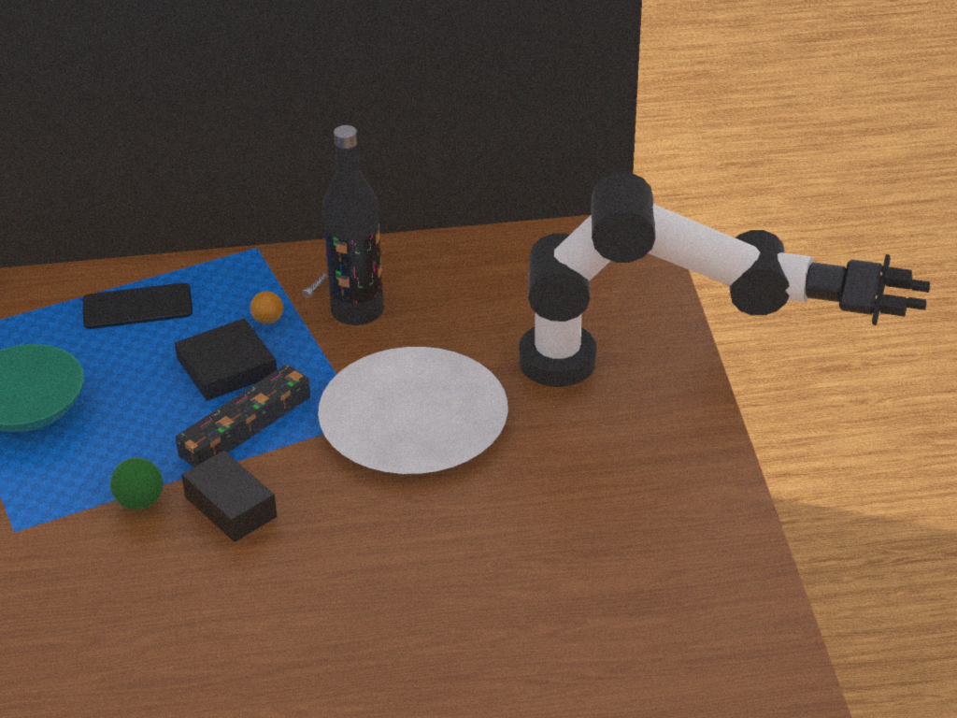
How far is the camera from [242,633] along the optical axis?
7.185 ft

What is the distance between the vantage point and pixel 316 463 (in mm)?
2409

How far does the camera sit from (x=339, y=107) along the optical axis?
296.4 centimetres

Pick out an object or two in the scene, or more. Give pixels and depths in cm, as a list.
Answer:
- phone [136, 306]: 264.8 cm
- box [229, 495]: 230.6 cm

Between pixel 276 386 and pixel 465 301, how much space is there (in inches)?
13.32

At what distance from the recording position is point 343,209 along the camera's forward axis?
2.499 metres

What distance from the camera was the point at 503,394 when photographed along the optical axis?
2.480 metres

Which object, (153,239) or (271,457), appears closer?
(271,457)

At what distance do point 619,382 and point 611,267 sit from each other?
255mm

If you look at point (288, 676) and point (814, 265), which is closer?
point (288, 676)

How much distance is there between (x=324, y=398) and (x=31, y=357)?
0.412m

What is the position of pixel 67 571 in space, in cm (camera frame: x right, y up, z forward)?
(-50.3, -26.0, 226.9)

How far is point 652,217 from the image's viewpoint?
92.92 inches

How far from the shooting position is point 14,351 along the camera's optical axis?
2.525 meters

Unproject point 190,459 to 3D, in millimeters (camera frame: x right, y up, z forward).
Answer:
(-373, -130, 2400)

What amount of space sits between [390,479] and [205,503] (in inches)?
9.42

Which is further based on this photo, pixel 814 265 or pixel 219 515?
pixel 814 265

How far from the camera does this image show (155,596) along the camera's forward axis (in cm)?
223.5
